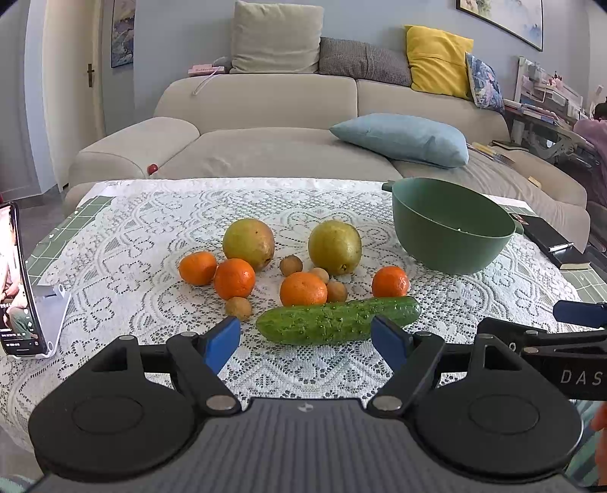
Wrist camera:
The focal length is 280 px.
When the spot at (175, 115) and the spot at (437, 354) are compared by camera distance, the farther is the spot at (175, 115).
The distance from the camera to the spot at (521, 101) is 1.286 m.
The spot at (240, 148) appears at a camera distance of 0.804 m.
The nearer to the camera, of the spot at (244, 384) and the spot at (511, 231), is the spot at (244, 384).
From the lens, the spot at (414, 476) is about 0.037 m away.
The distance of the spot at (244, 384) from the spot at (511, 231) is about 0.387 m.
